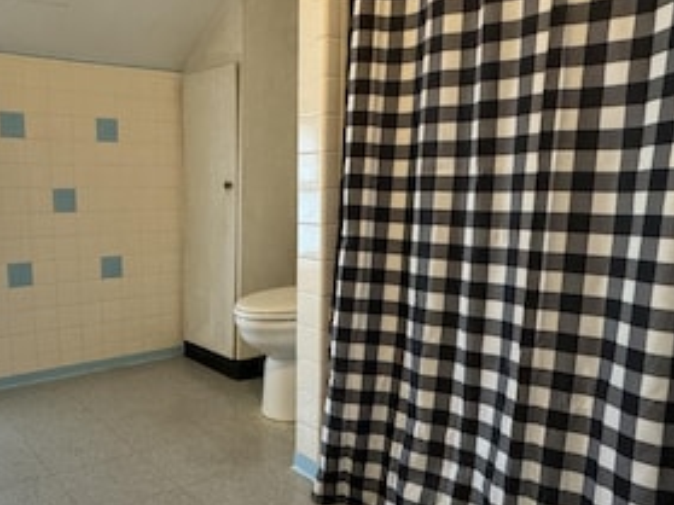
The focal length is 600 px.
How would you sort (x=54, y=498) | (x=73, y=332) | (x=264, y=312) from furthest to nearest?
(x=73, y=332)
(x=264, y=312)
(x=54, y=498)

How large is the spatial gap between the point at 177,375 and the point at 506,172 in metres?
2.11

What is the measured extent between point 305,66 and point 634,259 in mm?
1082

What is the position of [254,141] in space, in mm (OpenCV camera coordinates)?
(-427, -522, 2860)

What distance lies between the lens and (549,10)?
4.69 feet

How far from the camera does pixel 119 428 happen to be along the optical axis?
7.55 feet

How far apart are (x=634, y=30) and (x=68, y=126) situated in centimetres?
239

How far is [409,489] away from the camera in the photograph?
5.52ft

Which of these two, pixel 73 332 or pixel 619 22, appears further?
pixel 73 332

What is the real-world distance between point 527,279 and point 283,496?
3.39 ft

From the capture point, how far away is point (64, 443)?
2.13 m

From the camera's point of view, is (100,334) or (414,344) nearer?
(414,344)

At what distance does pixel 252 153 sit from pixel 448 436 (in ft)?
5.61

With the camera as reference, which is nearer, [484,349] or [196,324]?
[484,349]

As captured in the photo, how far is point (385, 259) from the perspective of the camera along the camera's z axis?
175 centimetres

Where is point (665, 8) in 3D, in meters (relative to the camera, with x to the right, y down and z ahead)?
(0.60, -0.46, 1.28)

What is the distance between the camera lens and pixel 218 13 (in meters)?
2.89

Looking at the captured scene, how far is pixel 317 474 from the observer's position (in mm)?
1860

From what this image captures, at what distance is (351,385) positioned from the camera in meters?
1.79

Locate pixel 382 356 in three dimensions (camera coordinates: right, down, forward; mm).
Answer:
(112, 311, 1773)

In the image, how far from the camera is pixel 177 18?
9.23 feet

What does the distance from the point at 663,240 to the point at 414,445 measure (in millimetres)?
820

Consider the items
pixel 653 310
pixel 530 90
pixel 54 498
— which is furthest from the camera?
pixel 54 498
